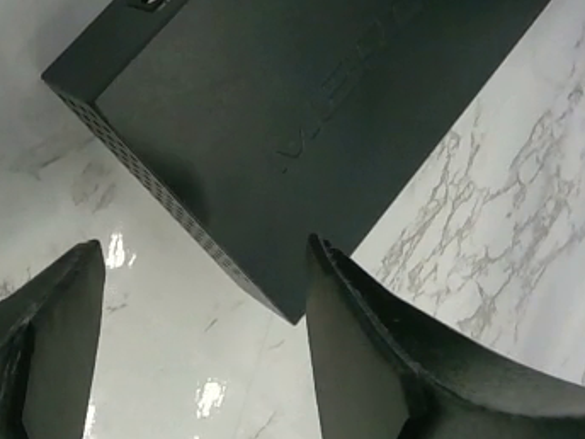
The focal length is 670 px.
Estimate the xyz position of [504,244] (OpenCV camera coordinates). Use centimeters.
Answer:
(9.9, 1.1, 33.1)

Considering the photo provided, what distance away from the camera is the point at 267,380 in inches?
9.56

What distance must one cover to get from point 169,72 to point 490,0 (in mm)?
115

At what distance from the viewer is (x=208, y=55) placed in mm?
141

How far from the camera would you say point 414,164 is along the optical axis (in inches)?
8.23

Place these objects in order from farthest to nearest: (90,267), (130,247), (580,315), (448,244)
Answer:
(580,315)
(448,244)
(130,247)
(90,267)

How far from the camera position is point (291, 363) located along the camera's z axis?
0.249 meters

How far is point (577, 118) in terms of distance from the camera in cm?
33.4

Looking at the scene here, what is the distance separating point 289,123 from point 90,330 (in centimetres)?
7.0

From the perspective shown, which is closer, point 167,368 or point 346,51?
point 346,51

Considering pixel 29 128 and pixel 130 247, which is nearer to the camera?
pixel 29 128

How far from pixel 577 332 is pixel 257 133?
1.157ft

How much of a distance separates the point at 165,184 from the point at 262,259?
4.1cm

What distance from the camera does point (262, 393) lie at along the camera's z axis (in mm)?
243

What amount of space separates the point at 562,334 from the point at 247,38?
1.137 ft

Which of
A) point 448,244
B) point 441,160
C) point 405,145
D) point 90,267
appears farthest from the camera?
point 448,244

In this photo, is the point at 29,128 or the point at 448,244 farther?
the point at 448,244

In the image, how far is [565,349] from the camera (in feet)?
1.454

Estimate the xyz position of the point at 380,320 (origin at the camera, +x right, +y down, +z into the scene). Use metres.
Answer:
(0.013, 0.015, 0.102)

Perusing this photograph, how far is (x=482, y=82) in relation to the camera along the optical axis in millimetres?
219

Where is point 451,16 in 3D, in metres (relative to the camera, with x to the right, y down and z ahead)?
(0.045, -0.058, 0.194)

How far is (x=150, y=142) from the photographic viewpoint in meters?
0.139
